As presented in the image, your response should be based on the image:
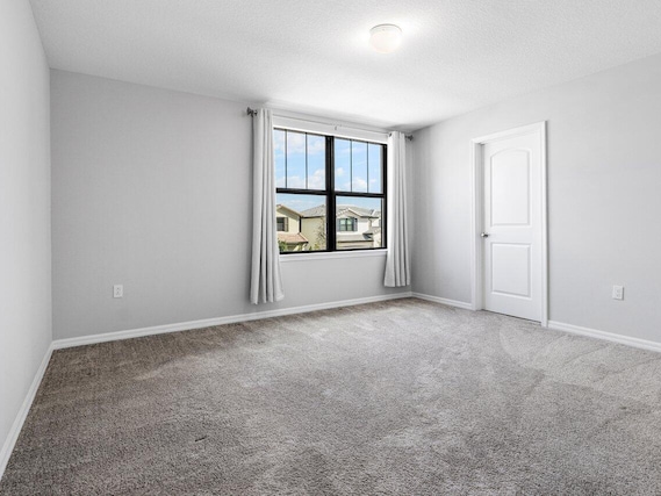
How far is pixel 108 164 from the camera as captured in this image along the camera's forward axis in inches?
142

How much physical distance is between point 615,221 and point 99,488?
400cm

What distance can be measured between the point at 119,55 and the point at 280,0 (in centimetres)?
158

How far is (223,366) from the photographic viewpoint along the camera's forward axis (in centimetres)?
290

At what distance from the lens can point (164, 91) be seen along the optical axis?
388cm

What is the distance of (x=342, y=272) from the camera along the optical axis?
508 centimetres

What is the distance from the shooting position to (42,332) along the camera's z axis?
2.91 m

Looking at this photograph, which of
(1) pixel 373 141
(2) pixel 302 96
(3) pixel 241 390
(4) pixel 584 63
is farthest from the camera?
(1) pixel 373 141

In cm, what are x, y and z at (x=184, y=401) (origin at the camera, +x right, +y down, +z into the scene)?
(-85, 89, 231)

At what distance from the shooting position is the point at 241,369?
2.82 m

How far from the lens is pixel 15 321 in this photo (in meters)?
2.04

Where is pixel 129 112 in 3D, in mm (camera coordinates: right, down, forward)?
(-1868, -1264, 3717)

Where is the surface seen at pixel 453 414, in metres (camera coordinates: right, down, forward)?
(0.66, 0.88, 2.09)

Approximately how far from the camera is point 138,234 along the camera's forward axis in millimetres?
3768

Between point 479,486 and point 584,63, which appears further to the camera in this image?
point 584,63

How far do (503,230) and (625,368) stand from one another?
2.00m

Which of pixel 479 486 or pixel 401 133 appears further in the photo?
pixel 401 133

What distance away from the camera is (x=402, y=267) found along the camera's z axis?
5.40 meters

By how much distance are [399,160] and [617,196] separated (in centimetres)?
263

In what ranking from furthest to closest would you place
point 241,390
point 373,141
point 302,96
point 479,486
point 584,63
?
point 373,141
point 302,96
point 584,63
point 241,390
point 479,486

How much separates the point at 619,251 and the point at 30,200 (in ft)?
14.6

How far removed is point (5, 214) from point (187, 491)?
4.86ft

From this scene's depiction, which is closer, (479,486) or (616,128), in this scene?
(479,486)
